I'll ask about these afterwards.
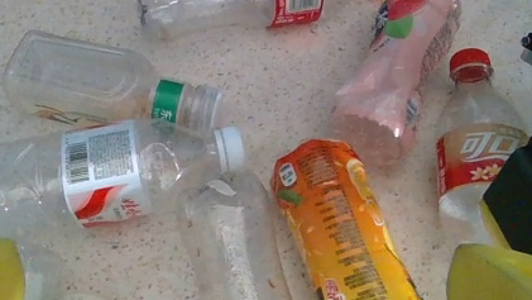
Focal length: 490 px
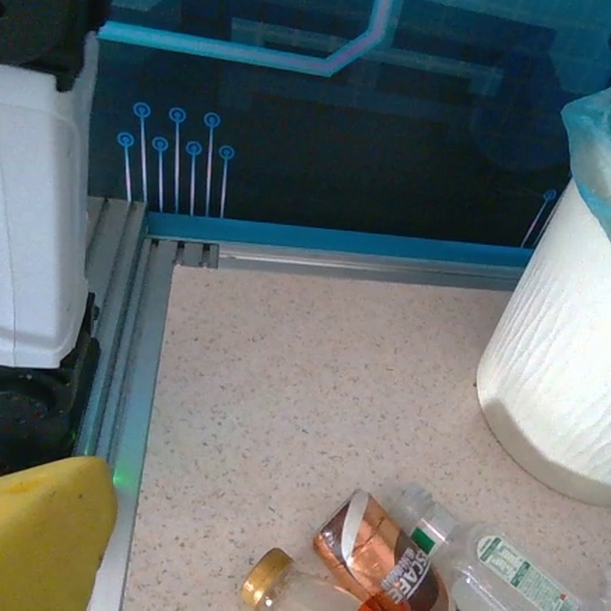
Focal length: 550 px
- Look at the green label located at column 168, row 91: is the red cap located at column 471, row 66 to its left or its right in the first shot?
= right
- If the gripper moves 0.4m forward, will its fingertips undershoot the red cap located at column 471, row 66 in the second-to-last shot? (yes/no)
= no
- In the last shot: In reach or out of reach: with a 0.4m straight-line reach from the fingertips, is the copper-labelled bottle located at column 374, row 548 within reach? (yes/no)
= yes
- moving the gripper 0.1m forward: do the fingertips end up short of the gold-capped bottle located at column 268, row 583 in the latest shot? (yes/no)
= yes
